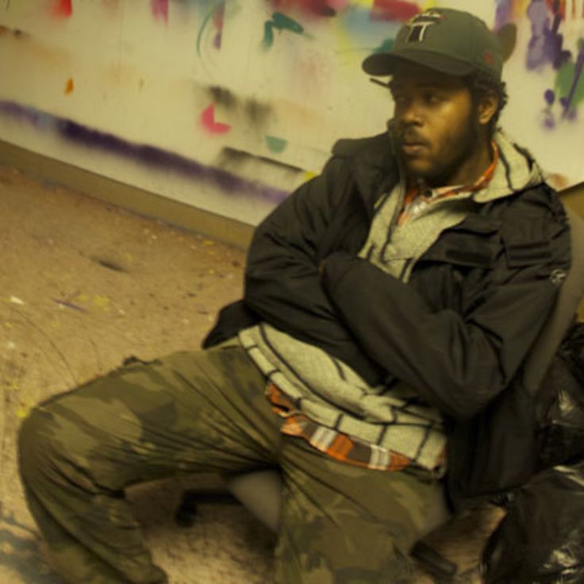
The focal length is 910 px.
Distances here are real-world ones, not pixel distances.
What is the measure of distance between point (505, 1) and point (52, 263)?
2.10 meters

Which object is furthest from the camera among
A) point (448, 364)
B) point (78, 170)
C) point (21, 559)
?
point (78, 170)

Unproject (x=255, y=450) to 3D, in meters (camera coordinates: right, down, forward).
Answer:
(-0.09, 0.38, 2.16)

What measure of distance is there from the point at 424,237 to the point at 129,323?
1706mm

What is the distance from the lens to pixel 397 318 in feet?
6.63

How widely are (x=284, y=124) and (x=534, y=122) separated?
1.10 m

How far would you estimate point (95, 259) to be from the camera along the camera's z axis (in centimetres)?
400

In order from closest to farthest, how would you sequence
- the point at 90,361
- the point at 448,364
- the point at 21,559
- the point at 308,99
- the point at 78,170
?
the point at 448,364 → the point at 21,559 → the point at 90,361 → the point at 308,99 → the point at 78,170

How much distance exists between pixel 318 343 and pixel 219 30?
7.21ft

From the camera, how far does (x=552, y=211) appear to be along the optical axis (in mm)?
2096

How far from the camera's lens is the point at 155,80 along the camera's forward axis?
4191 mm

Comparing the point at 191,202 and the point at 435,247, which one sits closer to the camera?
the point at 435,247

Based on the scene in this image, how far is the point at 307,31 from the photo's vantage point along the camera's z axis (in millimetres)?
3738

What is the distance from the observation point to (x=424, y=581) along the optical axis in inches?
100.0

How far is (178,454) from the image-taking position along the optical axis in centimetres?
215

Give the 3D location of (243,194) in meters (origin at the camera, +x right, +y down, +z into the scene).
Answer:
(-0.22, -0.45, 4.18)

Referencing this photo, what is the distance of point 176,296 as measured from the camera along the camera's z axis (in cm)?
383

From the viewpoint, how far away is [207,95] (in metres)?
4.09

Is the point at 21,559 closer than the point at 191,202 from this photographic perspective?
Yes

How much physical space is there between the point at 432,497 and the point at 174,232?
101 inches

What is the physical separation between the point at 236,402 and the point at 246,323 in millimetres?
253

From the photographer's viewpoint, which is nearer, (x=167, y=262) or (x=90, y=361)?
(x=90, y=361)

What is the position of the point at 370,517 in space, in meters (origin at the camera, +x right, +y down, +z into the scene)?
(0.17, 0.49, 1.99)
